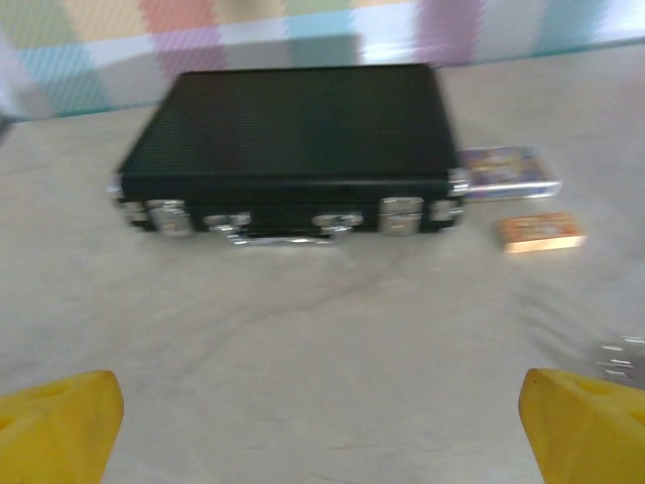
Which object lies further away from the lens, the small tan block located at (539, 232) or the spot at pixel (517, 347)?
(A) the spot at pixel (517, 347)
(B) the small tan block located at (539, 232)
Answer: B
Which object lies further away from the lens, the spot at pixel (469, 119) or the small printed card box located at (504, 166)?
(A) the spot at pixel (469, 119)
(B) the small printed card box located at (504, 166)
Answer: A
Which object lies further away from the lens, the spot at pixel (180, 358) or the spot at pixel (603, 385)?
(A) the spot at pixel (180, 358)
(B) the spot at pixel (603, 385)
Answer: A
